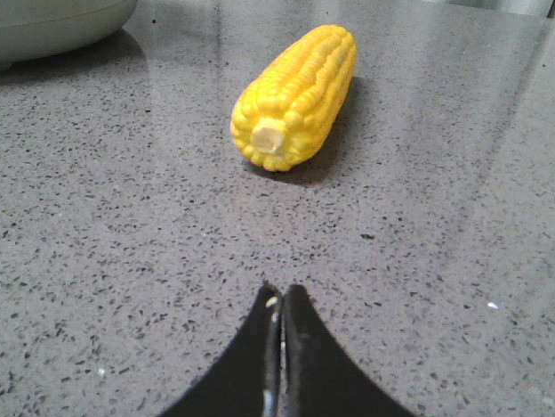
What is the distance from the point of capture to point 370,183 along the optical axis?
0.233 m

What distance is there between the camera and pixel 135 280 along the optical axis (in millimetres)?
170

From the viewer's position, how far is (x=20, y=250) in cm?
17.8

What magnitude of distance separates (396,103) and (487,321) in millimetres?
188

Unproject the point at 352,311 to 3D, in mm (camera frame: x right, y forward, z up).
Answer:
(28, 166, -39)

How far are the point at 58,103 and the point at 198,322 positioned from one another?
19.2 centimetres

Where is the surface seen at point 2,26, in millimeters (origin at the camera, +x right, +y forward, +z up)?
(-173, 274, 114)

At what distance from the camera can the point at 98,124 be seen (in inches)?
10.25

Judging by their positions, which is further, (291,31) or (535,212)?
(291,31)

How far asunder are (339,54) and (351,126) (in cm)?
4.6

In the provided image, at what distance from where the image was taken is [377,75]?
353 mm

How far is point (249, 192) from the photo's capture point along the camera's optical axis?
219 millimetres

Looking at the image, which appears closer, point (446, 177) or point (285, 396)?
point (285, 396)

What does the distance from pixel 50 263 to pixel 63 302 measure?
2.3cm

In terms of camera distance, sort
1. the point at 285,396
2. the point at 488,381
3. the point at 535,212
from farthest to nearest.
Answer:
the point at 535,212 > the point at 488,381 > the point at 285,396

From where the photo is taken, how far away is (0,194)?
0.670ft

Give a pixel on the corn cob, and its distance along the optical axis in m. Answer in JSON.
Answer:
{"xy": [295, 94], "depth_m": 0.205}

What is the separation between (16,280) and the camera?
0.547ft
